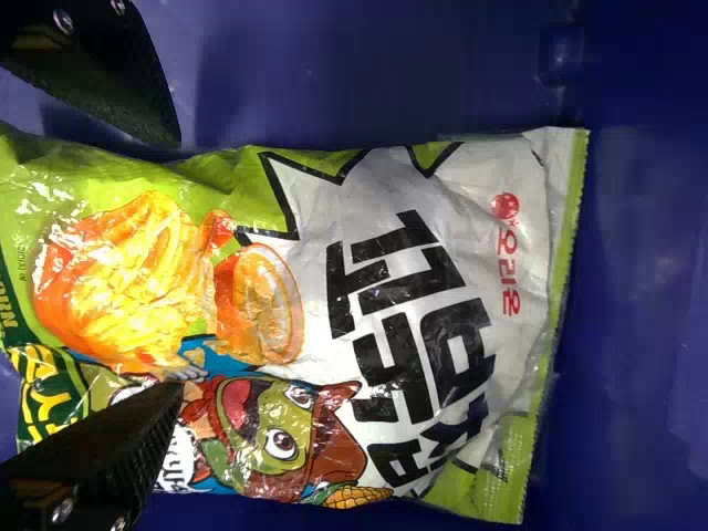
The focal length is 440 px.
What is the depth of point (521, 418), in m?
0.19
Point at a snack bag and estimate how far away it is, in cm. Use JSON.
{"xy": [345, 304], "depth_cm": 15.8}
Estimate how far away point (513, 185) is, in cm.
16.2
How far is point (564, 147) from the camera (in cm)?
16.2
